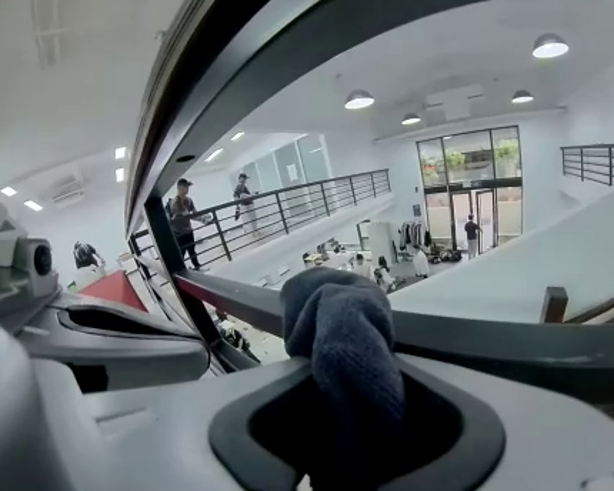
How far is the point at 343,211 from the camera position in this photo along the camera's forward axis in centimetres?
525.5

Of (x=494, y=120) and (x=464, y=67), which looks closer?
(x=464, y=67)

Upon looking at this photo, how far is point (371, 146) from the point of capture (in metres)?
6.739

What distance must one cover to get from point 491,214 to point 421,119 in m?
3.985

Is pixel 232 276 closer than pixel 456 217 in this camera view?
Yes

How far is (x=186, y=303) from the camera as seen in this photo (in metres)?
0.458

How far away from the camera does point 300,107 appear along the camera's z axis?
4199 millimetres

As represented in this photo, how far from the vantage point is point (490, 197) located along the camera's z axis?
5.244m

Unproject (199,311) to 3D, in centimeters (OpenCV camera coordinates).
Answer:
(-24.6, 14.5, 46.9)

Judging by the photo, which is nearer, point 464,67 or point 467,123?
point 464,67

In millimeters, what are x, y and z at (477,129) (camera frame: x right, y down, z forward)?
(5143, -3796, 4817)

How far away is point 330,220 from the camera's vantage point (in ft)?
15.802

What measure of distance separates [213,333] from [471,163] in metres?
7.891

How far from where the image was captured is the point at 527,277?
0.979 m

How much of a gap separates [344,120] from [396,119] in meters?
1.983

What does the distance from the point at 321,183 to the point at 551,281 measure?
4.536 m

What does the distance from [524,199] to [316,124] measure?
6.571 metres

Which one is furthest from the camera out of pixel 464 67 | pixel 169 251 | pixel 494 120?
pixel 494 120

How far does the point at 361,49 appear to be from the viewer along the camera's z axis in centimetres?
314.6

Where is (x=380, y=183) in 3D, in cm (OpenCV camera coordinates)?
(254.5, -224.4, 710.1)

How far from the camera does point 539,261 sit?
2.942 feet

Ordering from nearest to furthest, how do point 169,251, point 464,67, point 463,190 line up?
point 169,251, point 464,67, point 463,190

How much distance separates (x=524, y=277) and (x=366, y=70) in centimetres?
497.0
